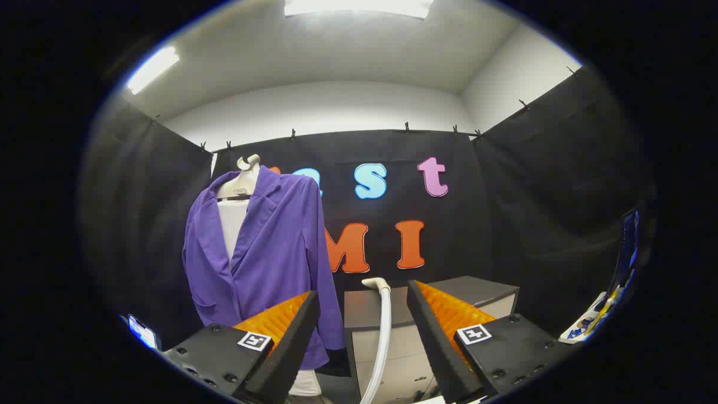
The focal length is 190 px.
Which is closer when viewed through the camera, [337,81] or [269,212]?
[269,212]

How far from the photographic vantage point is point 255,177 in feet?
1.60

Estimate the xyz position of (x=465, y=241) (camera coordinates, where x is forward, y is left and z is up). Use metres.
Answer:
(1.035, -0.647, -0.268)

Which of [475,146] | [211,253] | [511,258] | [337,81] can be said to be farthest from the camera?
[337,81]

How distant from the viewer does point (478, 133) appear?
124.7cm

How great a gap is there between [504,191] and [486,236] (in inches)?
14.51

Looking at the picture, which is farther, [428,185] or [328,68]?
[328,68]

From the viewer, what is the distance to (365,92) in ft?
6.34

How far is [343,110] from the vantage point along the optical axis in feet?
6.01

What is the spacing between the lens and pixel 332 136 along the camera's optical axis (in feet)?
4.08

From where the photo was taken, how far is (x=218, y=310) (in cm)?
32.2

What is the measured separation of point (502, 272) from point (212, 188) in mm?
1530

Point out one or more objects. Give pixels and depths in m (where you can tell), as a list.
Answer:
- purple jacket (272, 260): 0.388 m
- phone (141, 331)
- white steamer hose (382, 334)
- grey cabinet (484, 291): 0.458 m
- pale hanger (244, 177)

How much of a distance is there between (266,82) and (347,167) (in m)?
2.06

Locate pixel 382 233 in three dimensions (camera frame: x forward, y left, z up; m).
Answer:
(1.054, -0.128, -0.200)

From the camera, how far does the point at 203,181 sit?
103.8cm

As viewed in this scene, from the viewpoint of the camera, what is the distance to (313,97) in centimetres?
188.3

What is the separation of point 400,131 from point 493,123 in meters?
1.20
